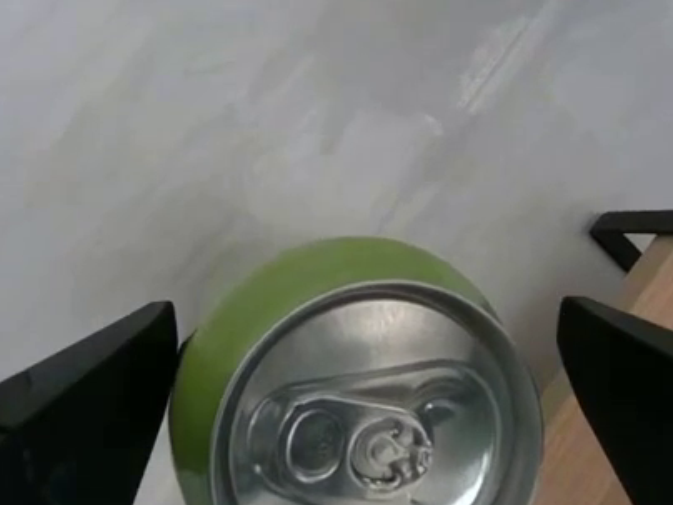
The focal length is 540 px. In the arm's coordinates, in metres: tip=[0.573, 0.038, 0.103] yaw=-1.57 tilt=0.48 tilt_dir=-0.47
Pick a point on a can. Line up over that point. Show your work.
Can: pixel (355, 414)
Going straight down, the gripper lands at: (368, 335)
Gap right in the picture ≈ -0.009 m
Gap up in the picture ≈ -0.010 m
Picture right, in the arm's axes = (cos(yaw), sin(yaw)) = (cos(-1.57), sin(-1.57)) = (0.001, -1.000)
Picture up, in the arm's axes = (-sin(yaw), cos(yaw)) = (1.000, 0.001)
Move = gap right * picture right + gap up * picture up = -0.009 * (0.001, -1.000) + (-0.010) * (1.000, 0.001) = (-0.010, 0.009) m
New position = tip + move = (0.573, 0.038) + (-0.010, 0.009) = (0.563, 0.047) m
Length of the move = sqrt((-0.010)^2 + 0.009^2) = 0.013 m
Lined up to begin with (within 0.02 m)? 0.013 < 0.02, so yes
